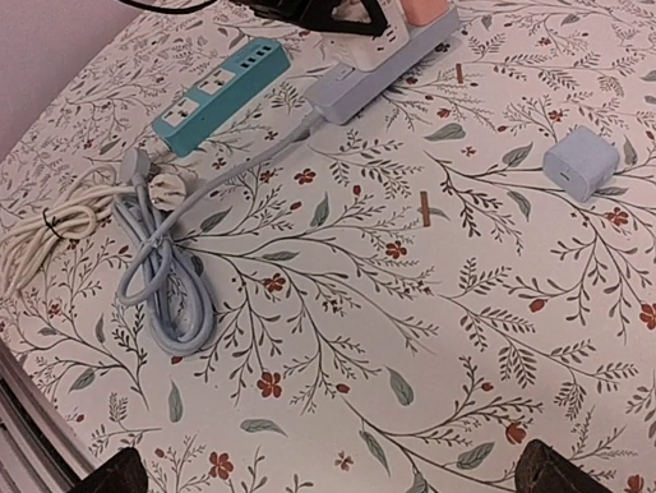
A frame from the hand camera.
1. Which horizontal direction in the image must a gripper holding the white plug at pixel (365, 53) go to deliver it to the teal power strip, right or left?
left
2. If a pointer landed on the teal power strip when it was meant for the white plug, which direction would correct it, left or right?
right
